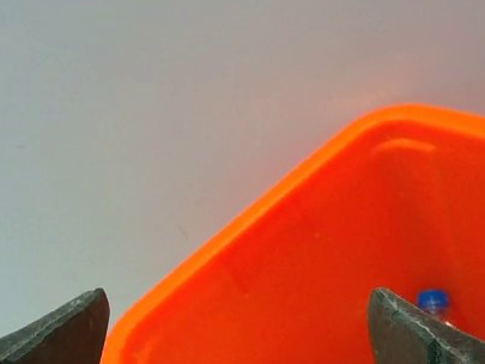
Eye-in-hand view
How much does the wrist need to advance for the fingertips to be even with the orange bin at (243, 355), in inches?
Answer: 3.5
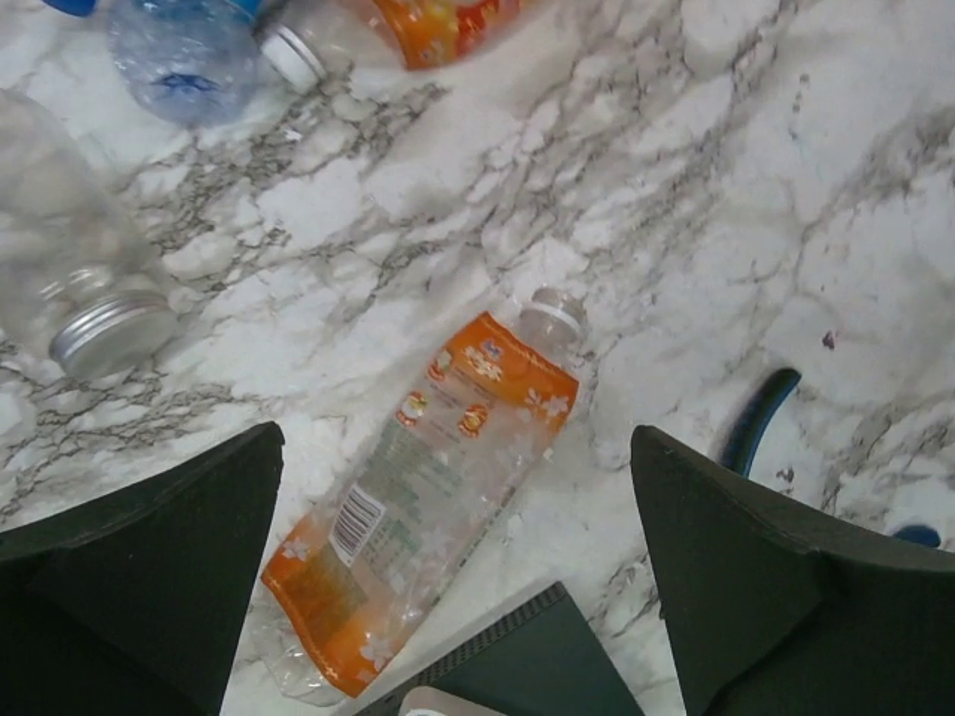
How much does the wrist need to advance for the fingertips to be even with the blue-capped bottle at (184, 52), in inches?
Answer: 8.7
